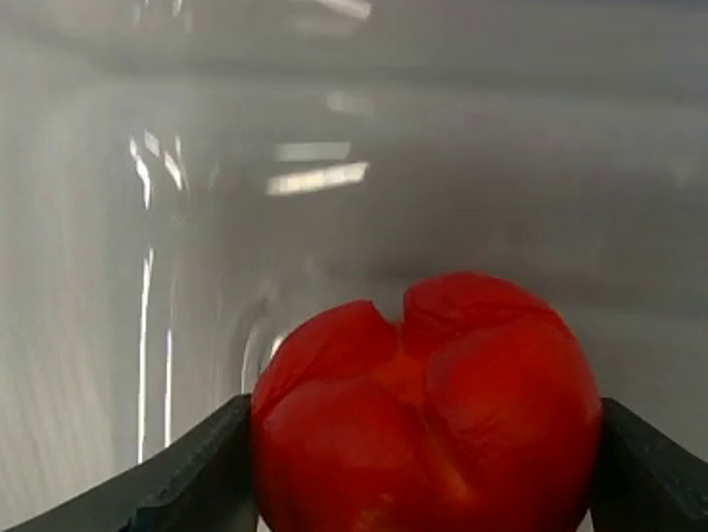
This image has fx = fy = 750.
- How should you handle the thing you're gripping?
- Hold it gently but securely, since squeezing too hard could bruise or crush it.
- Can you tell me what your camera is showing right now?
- A shiny red, lobed object that looks like a bell pepper or tomato is held between two dark gripper fingers above a clear, glossy plastic-looking surface.
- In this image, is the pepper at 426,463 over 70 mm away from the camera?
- Yep.
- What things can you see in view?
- I can see a red, lobed vegetable-like object, two dark gripper fingers and a clear, shiny surface that may be a container.
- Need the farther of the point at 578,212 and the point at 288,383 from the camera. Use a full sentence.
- Of the point at 578,212 and the point at 288,383, the camera is farther from the point at 578,212.
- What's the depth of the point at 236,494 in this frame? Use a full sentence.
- Along the camera's viewing axis, the point at 236,494 is 124 mm out.
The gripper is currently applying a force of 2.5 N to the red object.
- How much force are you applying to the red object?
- I am applying 2.5 N to the red object.
